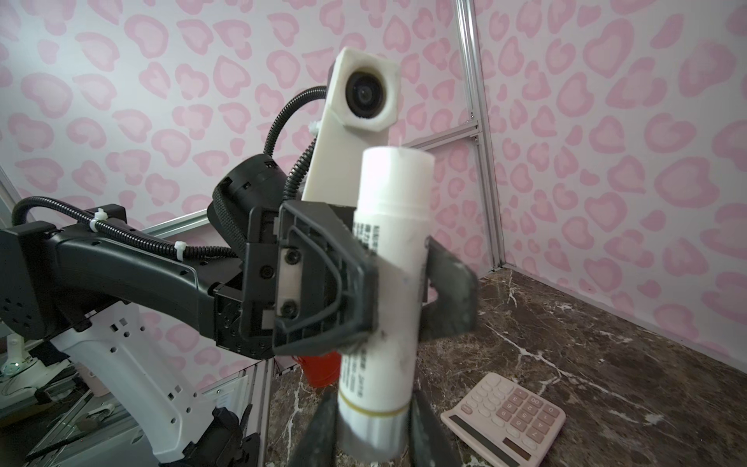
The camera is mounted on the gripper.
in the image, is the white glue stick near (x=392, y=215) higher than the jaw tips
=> yes
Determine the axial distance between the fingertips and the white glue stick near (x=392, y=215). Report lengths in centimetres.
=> 0.9cm
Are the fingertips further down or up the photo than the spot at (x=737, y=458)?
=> up
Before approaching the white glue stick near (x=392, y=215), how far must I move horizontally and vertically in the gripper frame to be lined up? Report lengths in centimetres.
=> 0.7cm to the right, 5.8cm up
